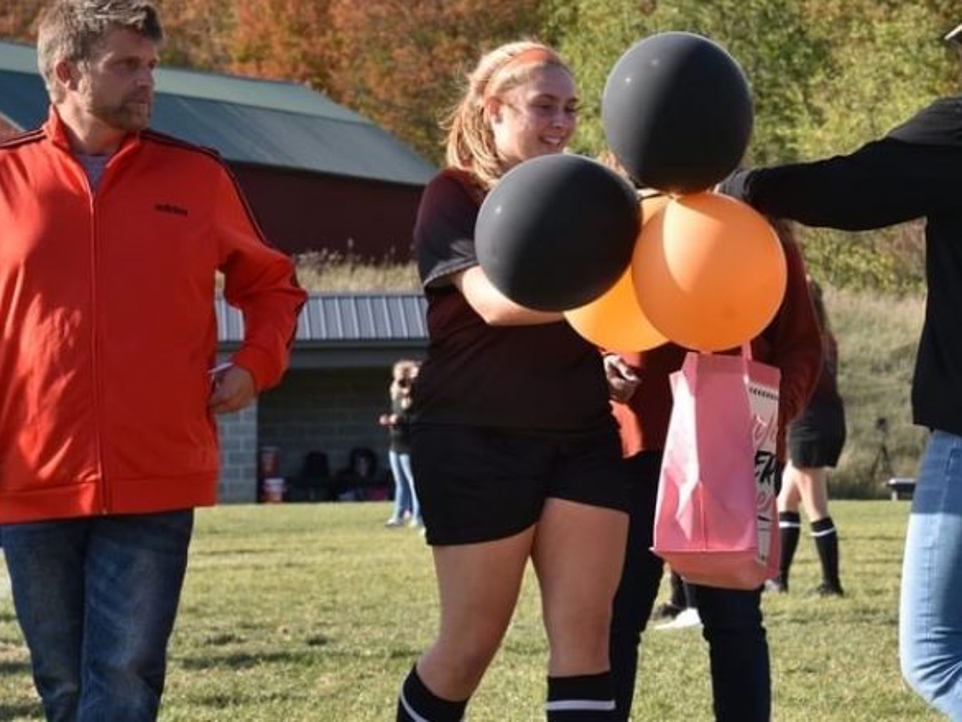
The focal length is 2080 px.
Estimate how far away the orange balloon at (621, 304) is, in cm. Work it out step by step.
Endpoints: (626, 266), (665, 343)
Real size: about 19.9 cm
Size in the image = sqrt((665 - 626)^2 + (343 - 266)^2) = 86 px
Depth = focal length * real size / size in the image = 2080 * 19.9 / 86 = 481.3 cm
